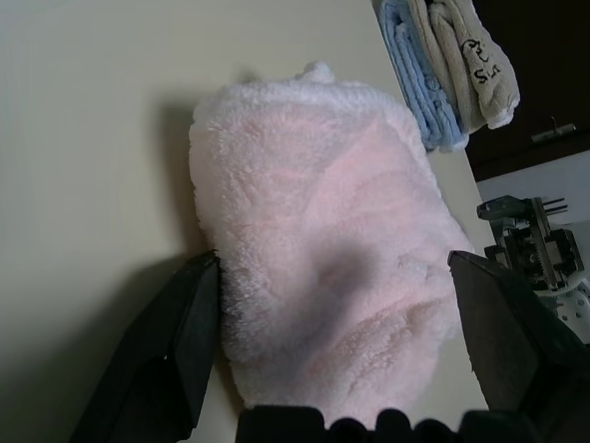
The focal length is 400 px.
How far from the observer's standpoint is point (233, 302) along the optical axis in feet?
0.380

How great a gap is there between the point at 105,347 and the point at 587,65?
192.3 cm

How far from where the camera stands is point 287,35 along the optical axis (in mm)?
227

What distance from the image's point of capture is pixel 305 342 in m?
0.121

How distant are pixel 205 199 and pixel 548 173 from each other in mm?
1979

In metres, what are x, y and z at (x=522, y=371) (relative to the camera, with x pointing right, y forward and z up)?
(0.047, 0.080, -0.031)

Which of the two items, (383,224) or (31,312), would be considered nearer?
(31,312)

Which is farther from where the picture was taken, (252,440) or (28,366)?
(28,366)

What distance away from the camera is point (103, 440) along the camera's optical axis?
6.1 centimetres

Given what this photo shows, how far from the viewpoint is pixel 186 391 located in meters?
0.084

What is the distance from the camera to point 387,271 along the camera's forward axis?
0.480 ft

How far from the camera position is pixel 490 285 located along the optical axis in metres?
0.097

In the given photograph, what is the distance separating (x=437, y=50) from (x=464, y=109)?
61 mm

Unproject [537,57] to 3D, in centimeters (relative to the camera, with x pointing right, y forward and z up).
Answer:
(96.9, 155.3, 65.5)

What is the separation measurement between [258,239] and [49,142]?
0.059 metres

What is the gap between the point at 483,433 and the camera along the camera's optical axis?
6.2 cm

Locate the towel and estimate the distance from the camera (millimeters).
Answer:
[321, 261], 132 millimeters

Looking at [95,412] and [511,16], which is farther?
[511,16]
